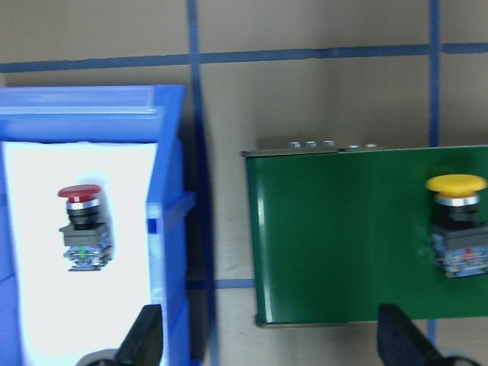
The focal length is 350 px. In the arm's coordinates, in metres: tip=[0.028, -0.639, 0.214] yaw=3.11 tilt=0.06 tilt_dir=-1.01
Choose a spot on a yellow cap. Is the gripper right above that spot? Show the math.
Yellow cap: at (451, 186)
Going straight down, the gripper lands at: (267, 238)
Error right in the picture ≈ 0.149 m
Error up in the picture ≈ 0.045 m
Picture right, in the arm's axes = (cos(yaw), sin(yaw)) = (cos(3.11), sin(3.11)) = (-1.000, 0.032)
Picture up, in the arm's axes = (-sin(yaw), cos(yaw)) = (-0.032, -1.000)
Move = error right · picture right + error up · picture up = 0.149 · (-1.000, 0.032) + 0.045 · (-0.032, -1.000) = (-0.150, -0.040) m
Target = tip + move = (0.028, -0.639) + (-0.150, -0.040) = (-0.122, -0.679) m
Distance to move = √((-0.150)² + (-0.040)²) = 0.155 m
Lined up (within 0.02 m)? 0.155 ≥ 0.02, so no
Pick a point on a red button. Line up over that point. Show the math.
Red button: at (84, 192)
Going straight down, the gripper lands at: (267, 238)
Error right in the picture ≈ -0.163 m
Error up in the picture ≈ 0.044 m
Picture right, in the arm's axes = (cos(yaw), sin(yaw)) = (cos(3.11), sin(3.11)) = (-1.000, 0.032)
Picture up, in the arm's axes = (-sin(yaw), cos(yaw)) = (-0.032, -1.000)
Move = error right · picture right + error up · picture up = -0.163 · (-1.000, 0.032) + 0.044 · (-0.032, -1.000) = (0.162, -0.049) m
Target = tip + move = (0.028, -0.639) + (0.162, -0.049) = (0.190, -0.688) m
Distance to move = √(0.162² + (-0.049)²) = 0.169 m
Lined up before the move (within 0.02 m)? 0.169 ≥ 0.02, so no
